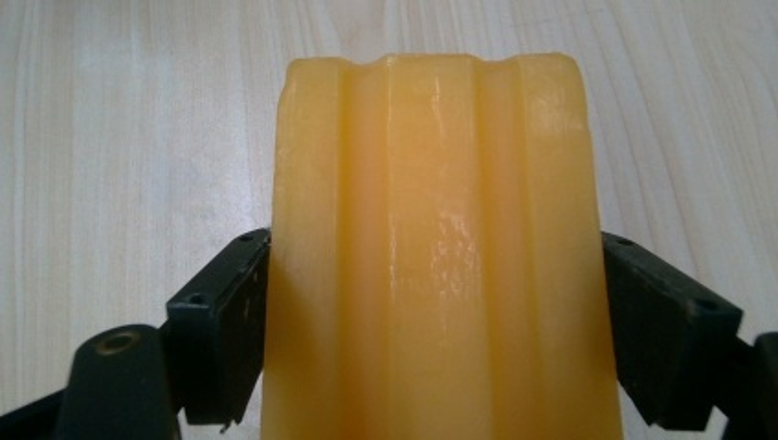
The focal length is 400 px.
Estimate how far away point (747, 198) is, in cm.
17.1
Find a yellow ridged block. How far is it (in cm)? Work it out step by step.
Location: (439, 336)
Edge pixels: (274, 247), (600, 247)
Span in the image = 600 − 274 = 326 px
Actual span ≈ 6.5 cm
Depth = focal length × actual span / span in the image = 400 × 6.5 / 326 = 8.0 cm
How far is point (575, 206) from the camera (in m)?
0.079
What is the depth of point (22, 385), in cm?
16.6
